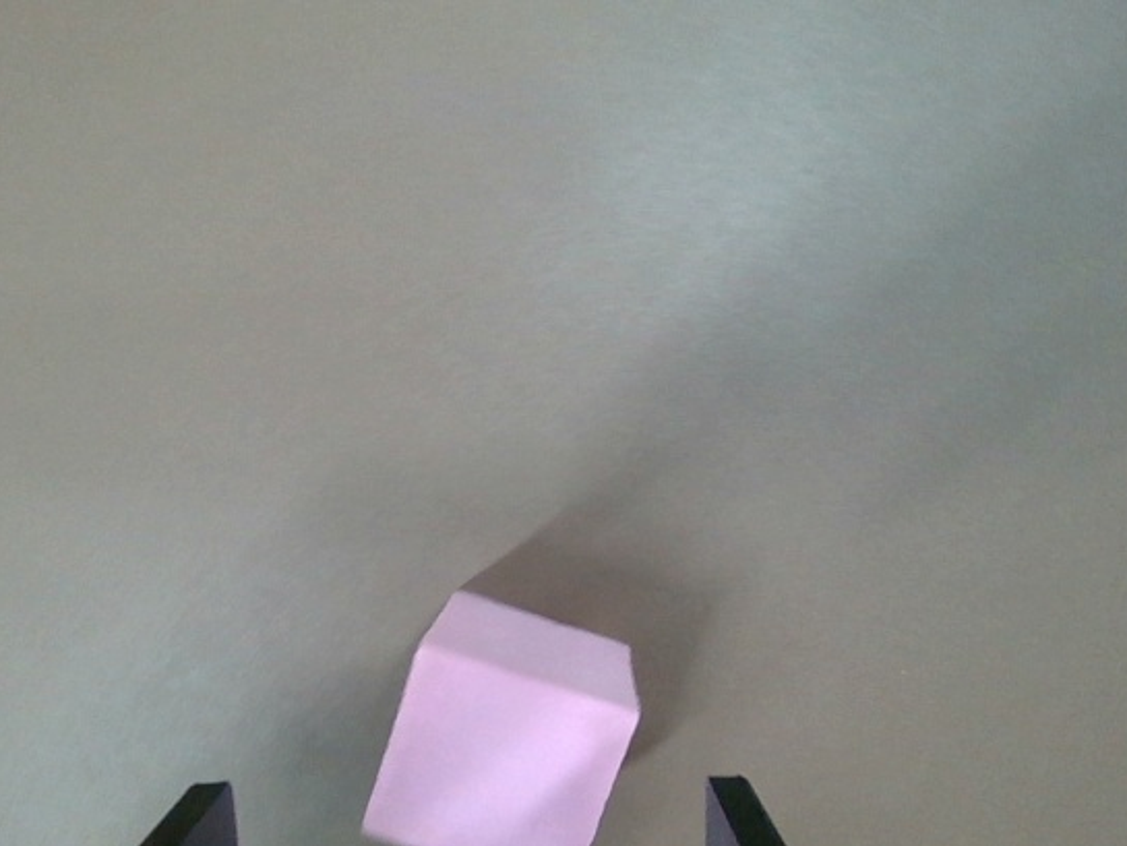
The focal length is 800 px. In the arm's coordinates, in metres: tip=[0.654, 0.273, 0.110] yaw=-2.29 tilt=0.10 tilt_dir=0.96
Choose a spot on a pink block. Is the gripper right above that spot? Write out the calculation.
Pink block: at (518, 714)
Spot straight below the gripper: (503, 698)
Gap right in the picture ≈ 0.004 m
Gap up in the picture ≈ -0.005 m
Picture right, in the arm's axes = (cos(yaw), sin(yaw)) = (cos(-2.29), sin(-2.29)) = (-0.659, -0.752)
Picture up, in the arm's axes = (-sin(yaw), cos(yaw)) = (0.752, -0.659)
Move = gap right × picture right + gap up × picture up = 0.004 × (-0.659, -0.752) + (-0.005) × (0.752, -0.659) = (-0.006, 0.000) m
New position = tip + move = (0.654, 0.273) + (-0.006, 0.000) = (0.648, 0.273) m
Distance to move = √((-0.006)² + 0.000²) = 0.006 m
Lined up (within 0.02 m)? 0.006 < 0.02, so yes
